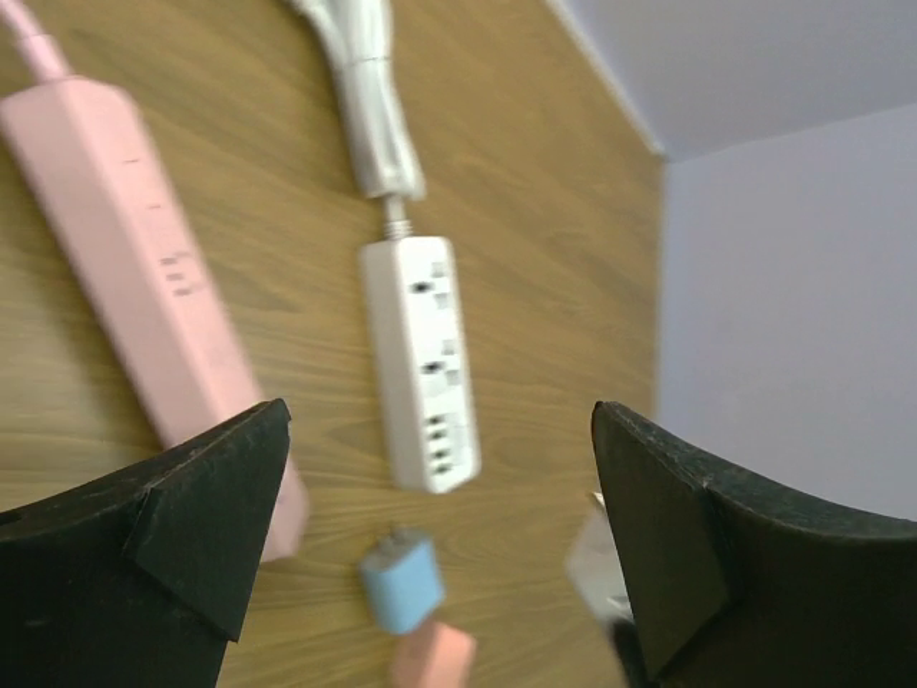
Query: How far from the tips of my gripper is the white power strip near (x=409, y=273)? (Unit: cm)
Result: The white power strip near (x=409, y=273) is 19.4 centimeters away.
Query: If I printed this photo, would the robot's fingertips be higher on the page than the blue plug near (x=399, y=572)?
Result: Yes.
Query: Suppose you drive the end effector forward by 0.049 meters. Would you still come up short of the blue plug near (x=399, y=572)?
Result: No.
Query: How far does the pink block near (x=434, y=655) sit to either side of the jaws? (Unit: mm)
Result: I'd say 11 millimeters left.
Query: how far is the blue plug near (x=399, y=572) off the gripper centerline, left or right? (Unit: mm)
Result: 30 millimeters left or so.
